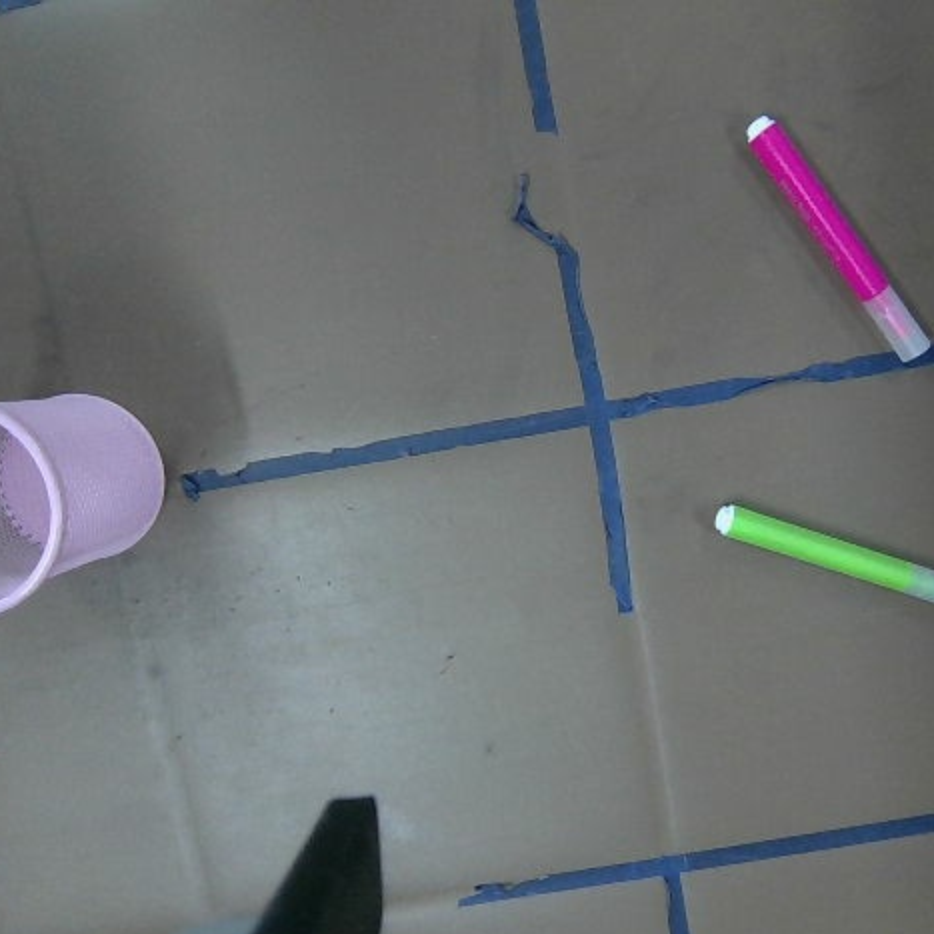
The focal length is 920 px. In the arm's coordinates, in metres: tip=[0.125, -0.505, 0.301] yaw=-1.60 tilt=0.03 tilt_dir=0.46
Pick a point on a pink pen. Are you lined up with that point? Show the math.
Pink pen: at (787, 165)
Spot straight below the gripper: (622, 555)
Offset right in the image ~ 0.078 m
Offset up in the image ~ 0.184 m
Image right, in the arm's axes = (cos(yaw), sin(yaw)) = (cos(-1.60), sin(-1.60)) = (-0.029, -1.000)
Image up, in the arm's axes = (-sin(yaw), cos(yaw)) = (1.000, -0.029)
Move = offset right * image right + offset up * image up = 0.078 * (-0.029, -1.000) + 0.184 * (1.000, -0.029) = (0.182, -0.083) m
New position = tip + move = (0.125, -0.505) + (0.182, -0.083) = (0.307, -0.588) m
Distance to move = sqrt(0.182**2 + (-0.083)**2) = 0.200 m
Lined up (within 0.02 m)? 0.200 >= 0.02, so no
